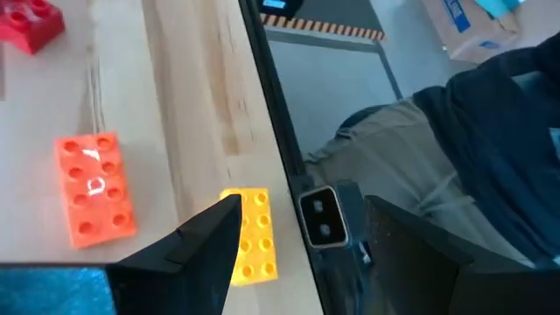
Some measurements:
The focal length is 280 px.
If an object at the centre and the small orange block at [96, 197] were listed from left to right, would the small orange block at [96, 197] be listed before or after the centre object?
before
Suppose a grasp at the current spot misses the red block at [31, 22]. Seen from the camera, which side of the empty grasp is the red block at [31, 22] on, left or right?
left
